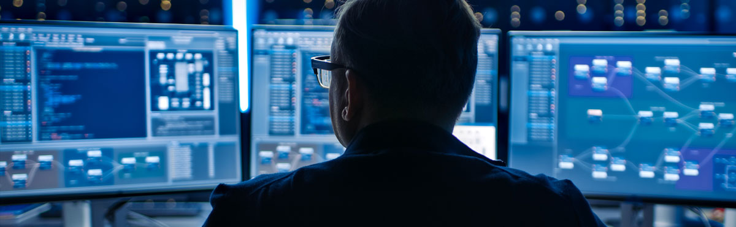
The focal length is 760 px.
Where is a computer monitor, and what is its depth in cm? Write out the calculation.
Pixel: (308, 103)
Endpoints: (254, 101), (495, 101)
Apparent span = 495 - 254 = 241 px
Actual span ≈ 53.5 cm
Depth = focal length × actual span / apparent span = 760 × 53.5 / 241 = 168.7 cm
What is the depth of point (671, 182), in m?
1.600
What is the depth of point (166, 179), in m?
1.654
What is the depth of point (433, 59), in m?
0.970
